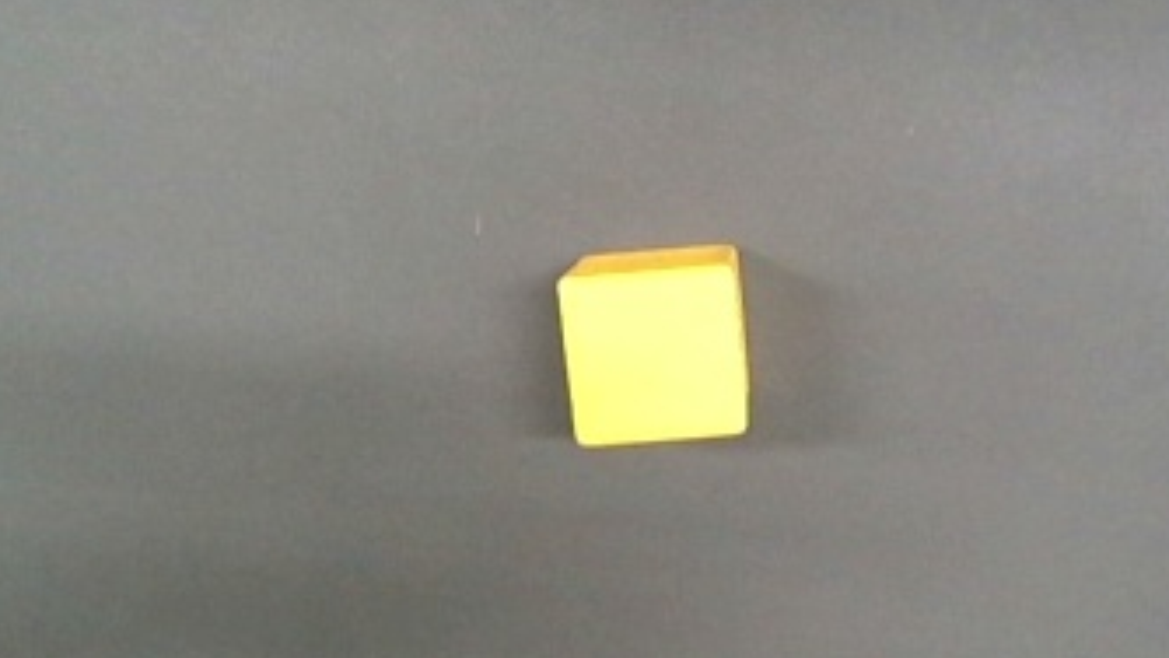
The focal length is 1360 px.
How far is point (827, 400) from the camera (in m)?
0.44
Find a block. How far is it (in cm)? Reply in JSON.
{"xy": [652, 316], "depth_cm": 38.4}
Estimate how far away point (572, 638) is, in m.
0.46
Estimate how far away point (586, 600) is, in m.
0.46
